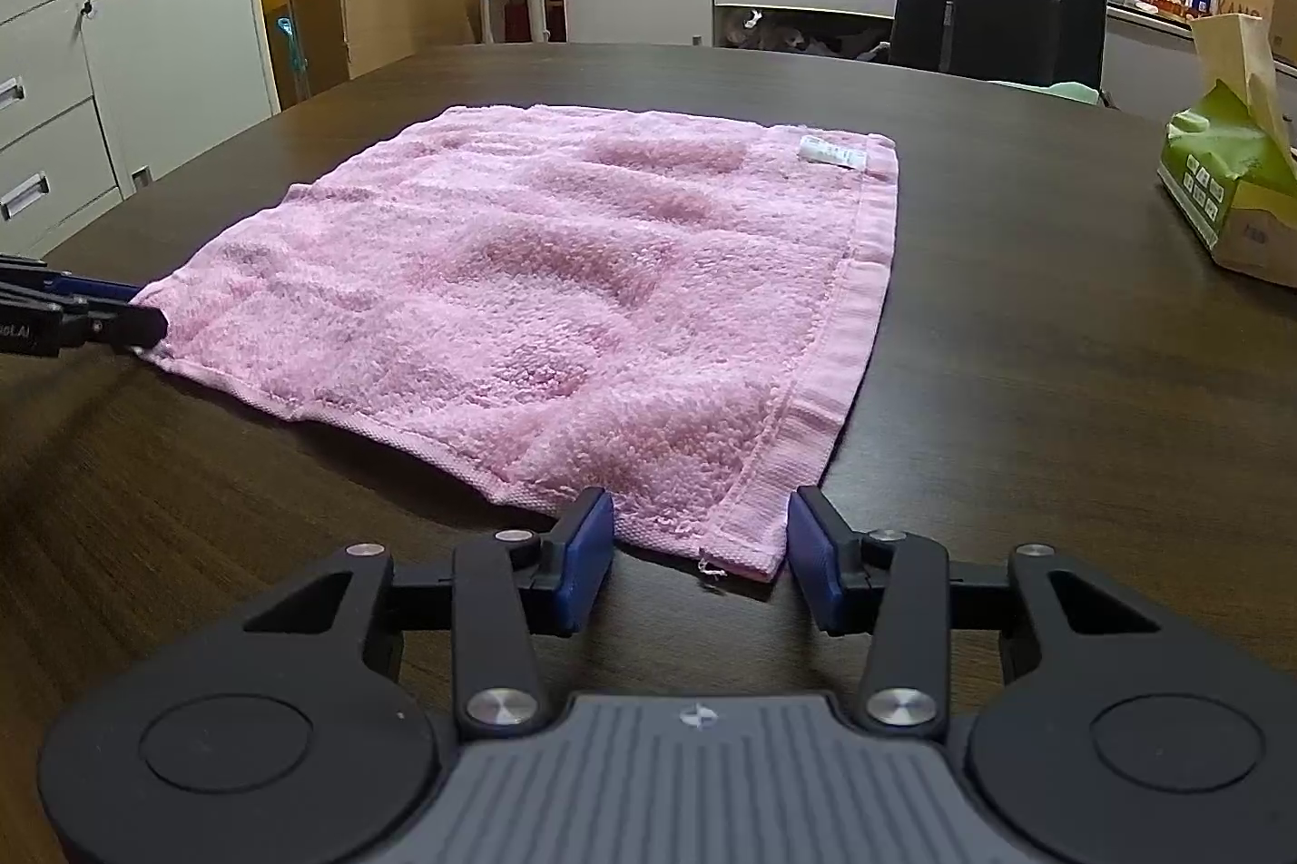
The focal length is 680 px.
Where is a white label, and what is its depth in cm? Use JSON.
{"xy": [829, 152], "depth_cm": 36.3}
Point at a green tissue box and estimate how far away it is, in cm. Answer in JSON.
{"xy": [1258, 193], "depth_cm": 26.6}
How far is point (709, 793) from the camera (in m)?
0.048
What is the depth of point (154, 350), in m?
0.228
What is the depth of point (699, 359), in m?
0.222
